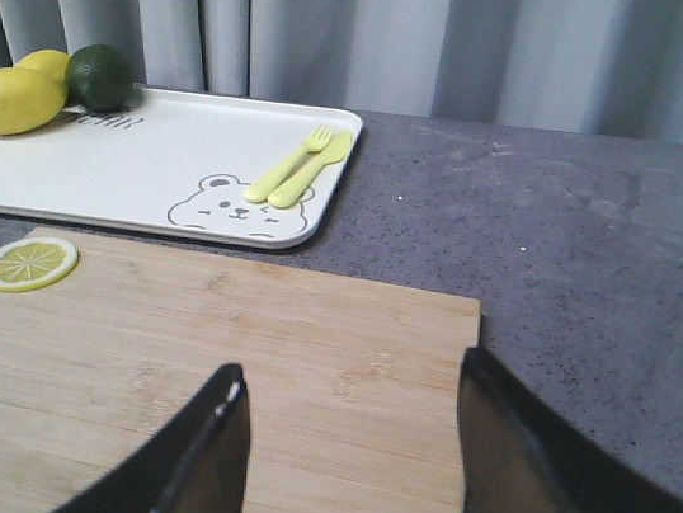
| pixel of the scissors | Scissors not found |
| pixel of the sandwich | No sandwich in view |
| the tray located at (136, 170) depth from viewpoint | 56.2 cm |
